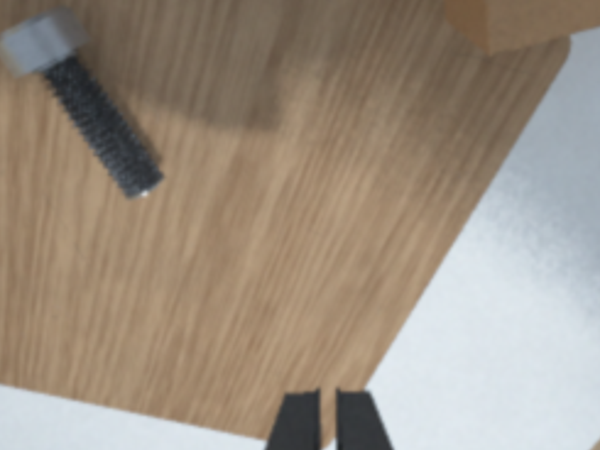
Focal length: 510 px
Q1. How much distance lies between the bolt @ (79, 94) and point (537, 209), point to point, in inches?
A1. 8.3 inches.

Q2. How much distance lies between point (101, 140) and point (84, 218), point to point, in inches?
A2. 2.3 inches.

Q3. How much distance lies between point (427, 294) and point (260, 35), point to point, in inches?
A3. 6.2 inches.

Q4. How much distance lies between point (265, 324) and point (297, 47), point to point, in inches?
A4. 5.9 inches.

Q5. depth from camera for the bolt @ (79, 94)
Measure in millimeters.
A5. 205 millimeters.

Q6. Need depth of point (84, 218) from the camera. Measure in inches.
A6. 10.2 inches.

